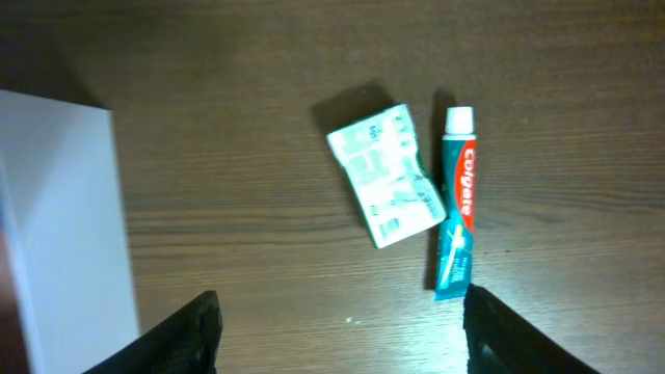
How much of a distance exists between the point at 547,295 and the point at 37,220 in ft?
1.14

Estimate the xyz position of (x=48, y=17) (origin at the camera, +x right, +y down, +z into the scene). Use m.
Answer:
(-0.195, -0.117, 0.232)

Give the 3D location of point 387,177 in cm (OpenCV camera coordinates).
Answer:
(3.7, -0.6, 22.0)

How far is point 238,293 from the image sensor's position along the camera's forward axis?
0.849ft

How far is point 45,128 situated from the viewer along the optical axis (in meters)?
0.18

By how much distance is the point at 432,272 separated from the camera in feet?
0.86

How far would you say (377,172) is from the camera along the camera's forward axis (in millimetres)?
219

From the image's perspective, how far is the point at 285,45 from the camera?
24.0cm

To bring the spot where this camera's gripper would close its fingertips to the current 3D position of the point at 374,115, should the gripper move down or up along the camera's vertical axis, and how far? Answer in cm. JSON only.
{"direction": "up", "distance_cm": 8.0}

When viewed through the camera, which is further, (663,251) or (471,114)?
(663,251)

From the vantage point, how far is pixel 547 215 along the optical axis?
0.859 feet

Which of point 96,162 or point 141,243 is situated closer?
point 96,162

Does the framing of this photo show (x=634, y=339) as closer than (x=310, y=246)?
No

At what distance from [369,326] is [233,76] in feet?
0.71

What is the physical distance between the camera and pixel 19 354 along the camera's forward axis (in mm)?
254

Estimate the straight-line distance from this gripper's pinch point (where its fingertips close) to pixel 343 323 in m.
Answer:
0.19

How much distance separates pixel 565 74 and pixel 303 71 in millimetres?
195

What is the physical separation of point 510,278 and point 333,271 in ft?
0.47

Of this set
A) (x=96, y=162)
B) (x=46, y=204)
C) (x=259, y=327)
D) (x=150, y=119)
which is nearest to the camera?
(x=46, y=204)

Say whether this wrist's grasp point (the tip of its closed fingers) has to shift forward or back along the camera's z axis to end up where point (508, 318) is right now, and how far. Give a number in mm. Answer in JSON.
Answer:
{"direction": "back", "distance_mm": 20}

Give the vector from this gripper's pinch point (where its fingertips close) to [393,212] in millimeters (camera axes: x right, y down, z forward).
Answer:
(42, -17, 127)

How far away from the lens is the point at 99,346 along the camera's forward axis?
0.693ft

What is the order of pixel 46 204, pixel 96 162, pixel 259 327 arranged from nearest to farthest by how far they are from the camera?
pixel 46 204 → pixel 96 162 → pixel 259 327

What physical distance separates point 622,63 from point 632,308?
0.20 m

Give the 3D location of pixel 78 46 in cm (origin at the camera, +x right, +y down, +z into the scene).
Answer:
(-17.6, -9.8, 23.4)

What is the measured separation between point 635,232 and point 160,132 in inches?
14.76

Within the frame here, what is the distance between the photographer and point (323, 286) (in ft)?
0.86
